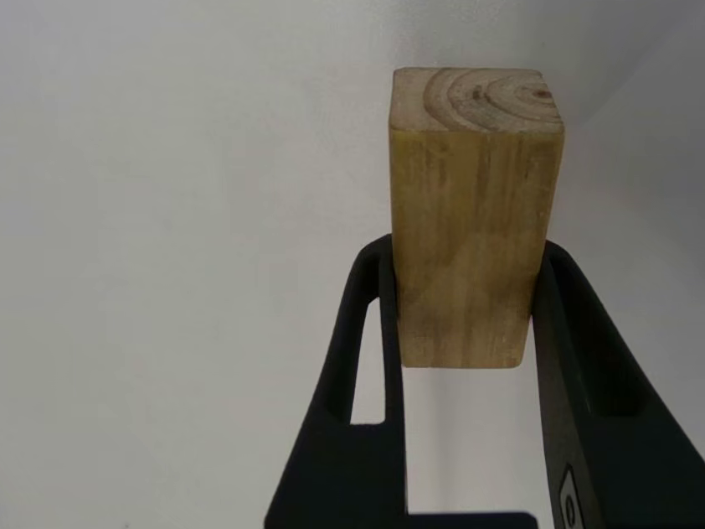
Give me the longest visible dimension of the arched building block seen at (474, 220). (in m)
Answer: 0.063
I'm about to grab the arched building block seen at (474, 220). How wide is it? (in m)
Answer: 0.029
